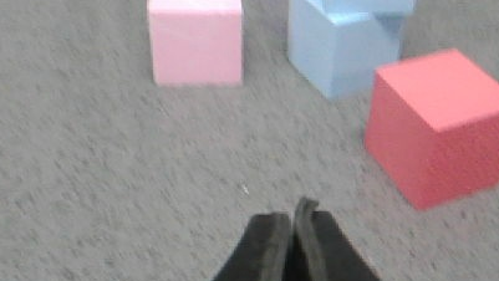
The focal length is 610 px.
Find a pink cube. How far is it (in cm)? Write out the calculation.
Position in the image: (193, 5)
Edge pixels: (149, 27), (240, 27)
Apparent span = 240 - 149 = 91 px
Real span: about 6.1 cm
Distance from the camera = focal length * real span / apparent span = 610 * 6.1 / 91 = 40.9 cm
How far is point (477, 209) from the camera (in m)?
0.36
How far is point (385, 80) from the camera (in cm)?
35.1
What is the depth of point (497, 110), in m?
0.33
